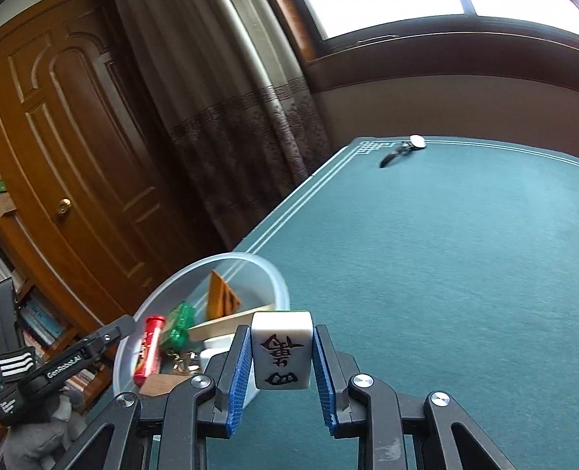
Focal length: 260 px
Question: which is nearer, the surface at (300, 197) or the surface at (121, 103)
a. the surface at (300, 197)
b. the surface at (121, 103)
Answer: a

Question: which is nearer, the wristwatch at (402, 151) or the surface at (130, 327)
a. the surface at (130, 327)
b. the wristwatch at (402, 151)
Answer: a

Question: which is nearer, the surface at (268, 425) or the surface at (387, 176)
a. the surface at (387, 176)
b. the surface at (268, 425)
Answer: b

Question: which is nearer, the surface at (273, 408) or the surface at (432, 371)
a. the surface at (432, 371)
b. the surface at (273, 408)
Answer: a

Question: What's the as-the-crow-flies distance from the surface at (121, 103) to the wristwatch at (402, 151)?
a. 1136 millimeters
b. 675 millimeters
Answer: a

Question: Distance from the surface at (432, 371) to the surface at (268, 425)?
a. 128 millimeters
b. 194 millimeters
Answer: a

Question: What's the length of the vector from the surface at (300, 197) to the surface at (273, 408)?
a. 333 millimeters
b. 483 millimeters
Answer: a

